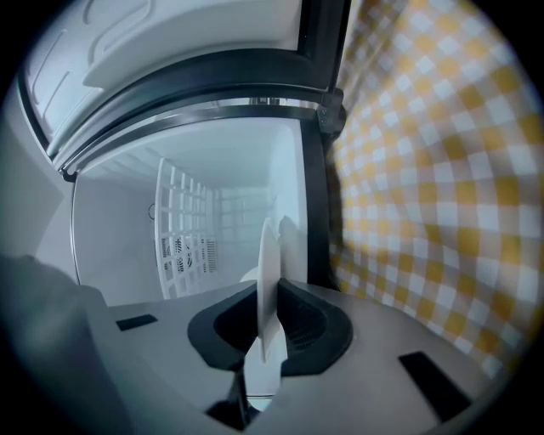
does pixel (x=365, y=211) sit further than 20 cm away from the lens no
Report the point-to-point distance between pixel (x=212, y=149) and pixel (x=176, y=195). approx. 9.9 cm
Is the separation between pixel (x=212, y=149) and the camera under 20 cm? yes
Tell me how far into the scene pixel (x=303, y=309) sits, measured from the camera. approx. 7.1 cm
